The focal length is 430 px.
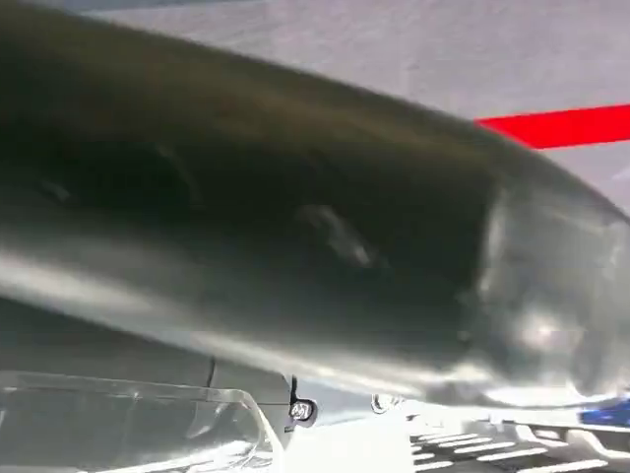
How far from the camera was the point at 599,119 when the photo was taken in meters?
0.564

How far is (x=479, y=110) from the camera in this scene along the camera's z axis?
0.572 meters

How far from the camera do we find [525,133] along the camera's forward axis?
1.840 feet

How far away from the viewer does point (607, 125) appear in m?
0.565
